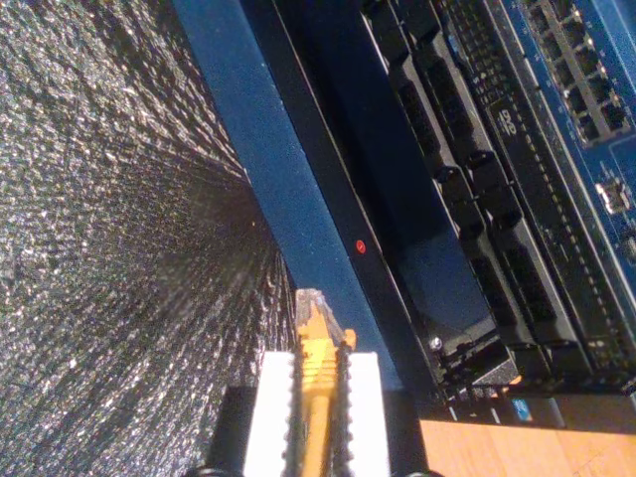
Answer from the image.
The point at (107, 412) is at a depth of 35.0 centimeters.
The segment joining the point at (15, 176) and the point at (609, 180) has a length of 32.5 centimeters.
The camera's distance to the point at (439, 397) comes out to 46.7 centimeters.
